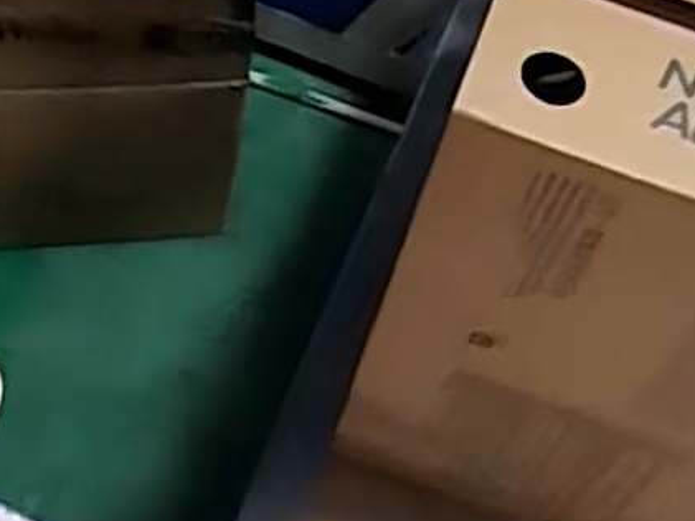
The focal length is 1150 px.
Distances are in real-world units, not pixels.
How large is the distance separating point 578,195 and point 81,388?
1.156 metres

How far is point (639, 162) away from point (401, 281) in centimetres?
13.2

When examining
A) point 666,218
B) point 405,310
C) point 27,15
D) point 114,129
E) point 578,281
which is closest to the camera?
point 666,218

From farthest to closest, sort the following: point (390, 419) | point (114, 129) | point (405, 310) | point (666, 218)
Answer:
point (114, 129), point (390, 419), point (405, 310), point (666, 218)

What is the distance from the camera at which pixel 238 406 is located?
1.488 metres

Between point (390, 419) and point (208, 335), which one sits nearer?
point (390, 419)

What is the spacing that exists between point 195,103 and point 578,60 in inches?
37.88

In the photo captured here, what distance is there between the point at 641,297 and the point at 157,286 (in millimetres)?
1146

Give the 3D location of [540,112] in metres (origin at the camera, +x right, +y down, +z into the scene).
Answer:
(0.069, -0.053, 0.411)

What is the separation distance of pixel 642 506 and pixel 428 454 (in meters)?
0.111

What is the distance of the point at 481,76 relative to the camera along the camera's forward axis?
0.413 meters

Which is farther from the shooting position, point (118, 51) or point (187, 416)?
point (187, 416)

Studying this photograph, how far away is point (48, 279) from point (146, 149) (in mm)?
254

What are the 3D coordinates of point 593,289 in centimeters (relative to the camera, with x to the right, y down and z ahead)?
(9.7, 1.1, 46.0)

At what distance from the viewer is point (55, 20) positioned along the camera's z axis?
1.226 m

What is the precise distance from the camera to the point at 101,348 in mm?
1503

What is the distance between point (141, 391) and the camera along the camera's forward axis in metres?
1.499

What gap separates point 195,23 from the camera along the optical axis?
1269 mm

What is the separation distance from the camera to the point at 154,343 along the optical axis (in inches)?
59.75

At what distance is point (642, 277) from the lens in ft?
1.452

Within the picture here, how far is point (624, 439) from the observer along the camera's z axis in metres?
0.543

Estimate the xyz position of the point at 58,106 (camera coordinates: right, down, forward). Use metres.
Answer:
(-0.331, -0.177, 1.307)

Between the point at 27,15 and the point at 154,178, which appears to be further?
the point at 154,178
